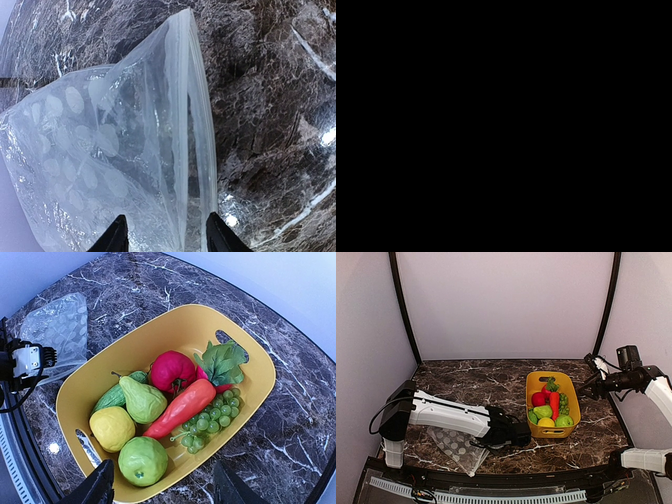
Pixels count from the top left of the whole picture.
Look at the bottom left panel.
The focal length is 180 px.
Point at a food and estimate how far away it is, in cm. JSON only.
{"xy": [181, 404], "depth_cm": 27.6}
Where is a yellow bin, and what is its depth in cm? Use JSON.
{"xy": [158, 331], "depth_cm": 30.9}
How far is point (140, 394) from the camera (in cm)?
27.7
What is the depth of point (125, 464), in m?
0.23
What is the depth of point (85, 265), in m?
0.65
